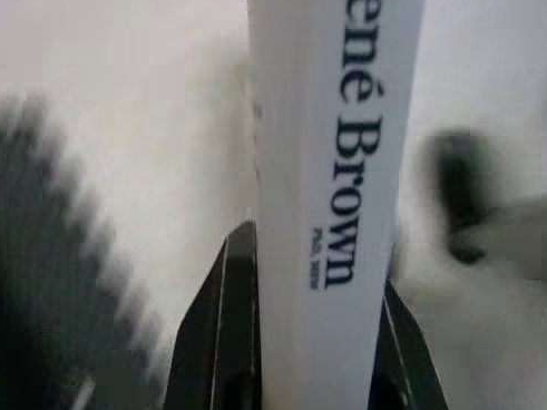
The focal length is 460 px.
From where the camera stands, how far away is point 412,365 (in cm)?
7.0

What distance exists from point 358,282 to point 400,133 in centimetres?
1.9

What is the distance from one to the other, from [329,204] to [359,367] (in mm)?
23

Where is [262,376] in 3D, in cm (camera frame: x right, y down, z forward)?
(-0.2, 2.4, 6.6)

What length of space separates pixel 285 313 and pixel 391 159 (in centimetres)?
2.4

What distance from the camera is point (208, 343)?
0.069 metres

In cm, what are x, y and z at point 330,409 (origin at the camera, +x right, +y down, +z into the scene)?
(0.8, 2.8, 6.2)

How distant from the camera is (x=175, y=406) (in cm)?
6.3

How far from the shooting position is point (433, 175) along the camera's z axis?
1.884ft

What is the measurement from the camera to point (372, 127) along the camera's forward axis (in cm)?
5.3

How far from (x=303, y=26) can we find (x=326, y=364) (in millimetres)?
42

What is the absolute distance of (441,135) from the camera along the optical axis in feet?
2.001

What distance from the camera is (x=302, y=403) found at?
0.201ft

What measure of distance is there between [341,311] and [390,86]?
28mm

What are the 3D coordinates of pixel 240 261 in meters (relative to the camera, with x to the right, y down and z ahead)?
(-0.006, 0.010, 0.081)

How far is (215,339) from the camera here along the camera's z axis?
69 mm

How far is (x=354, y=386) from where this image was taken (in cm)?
6.2
